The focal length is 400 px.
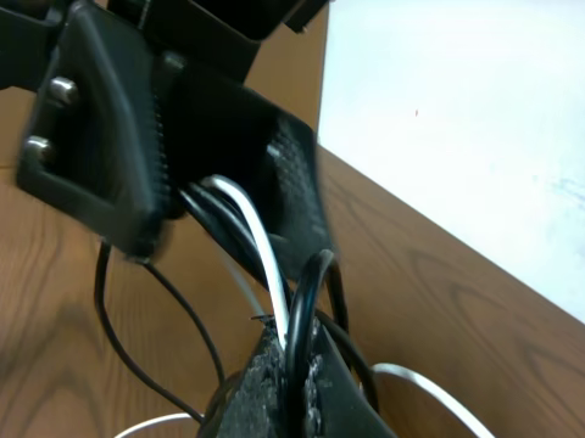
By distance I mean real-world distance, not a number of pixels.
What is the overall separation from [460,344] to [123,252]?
0.43m

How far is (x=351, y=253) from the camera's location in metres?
0.59

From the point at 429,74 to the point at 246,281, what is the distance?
45.4 centimetres

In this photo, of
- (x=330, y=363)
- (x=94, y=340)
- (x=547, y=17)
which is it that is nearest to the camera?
(x=330, y=363)

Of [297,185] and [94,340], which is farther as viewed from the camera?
[94,340]

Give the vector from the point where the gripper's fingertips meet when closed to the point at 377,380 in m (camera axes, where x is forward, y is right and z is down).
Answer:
(0.295, 0.085, 0.124)

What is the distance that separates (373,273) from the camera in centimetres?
54.9

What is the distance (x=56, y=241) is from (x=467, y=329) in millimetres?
563

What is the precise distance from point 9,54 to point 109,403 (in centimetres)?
29.6

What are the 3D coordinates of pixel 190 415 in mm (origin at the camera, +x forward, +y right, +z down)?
(342, -89, 171)

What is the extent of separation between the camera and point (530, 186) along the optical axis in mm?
520

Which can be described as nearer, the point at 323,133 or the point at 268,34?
the point at 268,34

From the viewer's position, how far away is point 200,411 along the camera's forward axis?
0.35 meters

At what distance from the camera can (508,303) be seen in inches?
20.00

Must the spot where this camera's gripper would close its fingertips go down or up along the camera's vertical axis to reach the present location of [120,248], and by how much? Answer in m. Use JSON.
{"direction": "up", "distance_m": 0.027}

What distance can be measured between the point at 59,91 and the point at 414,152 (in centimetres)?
67.0

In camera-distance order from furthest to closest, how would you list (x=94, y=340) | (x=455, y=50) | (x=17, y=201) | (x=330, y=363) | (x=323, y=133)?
(x=323, y=133)
(x=17, y=201)
(x=455, y=50)
(x=94, y=340)
(x=330, y=363)

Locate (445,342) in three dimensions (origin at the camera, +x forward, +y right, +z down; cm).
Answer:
(44.0, 17.0, 13.7)

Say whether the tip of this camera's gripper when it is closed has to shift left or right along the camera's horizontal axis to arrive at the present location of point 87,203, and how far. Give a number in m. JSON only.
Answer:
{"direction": "left", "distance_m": 0.055}

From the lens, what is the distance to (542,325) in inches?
18.69

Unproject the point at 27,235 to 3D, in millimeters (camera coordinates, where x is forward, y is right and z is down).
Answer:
(573, -391, 24)

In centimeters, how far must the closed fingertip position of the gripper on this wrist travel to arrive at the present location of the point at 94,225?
6.1

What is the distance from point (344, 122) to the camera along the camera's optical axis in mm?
916

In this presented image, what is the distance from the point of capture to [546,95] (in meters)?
0.48

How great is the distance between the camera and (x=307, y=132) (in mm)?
172

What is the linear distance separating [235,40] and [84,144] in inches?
2.98

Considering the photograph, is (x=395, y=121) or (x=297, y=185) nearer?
(x=297, y=185)
